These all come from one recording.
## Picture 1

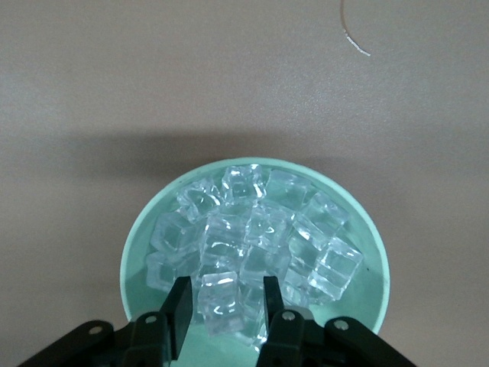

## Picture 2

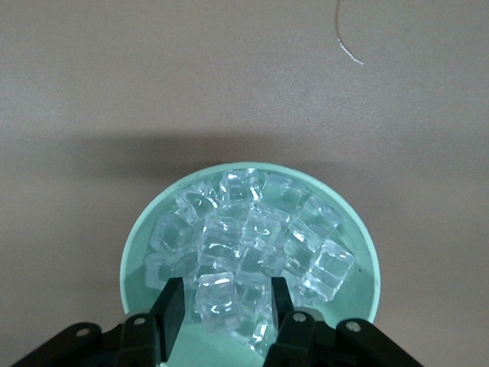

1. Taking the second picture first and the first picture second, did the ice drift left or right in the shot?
right
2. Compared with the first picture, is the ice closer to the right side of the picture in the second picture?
no
